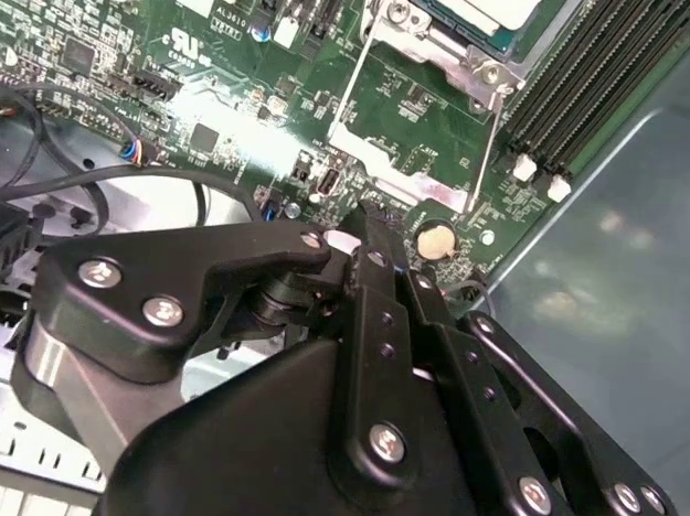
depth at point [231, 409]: 6.3 cm
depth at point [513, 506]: 6.3 cm
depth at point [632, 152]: 18.8 cm
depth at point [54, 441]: 18.6 cm
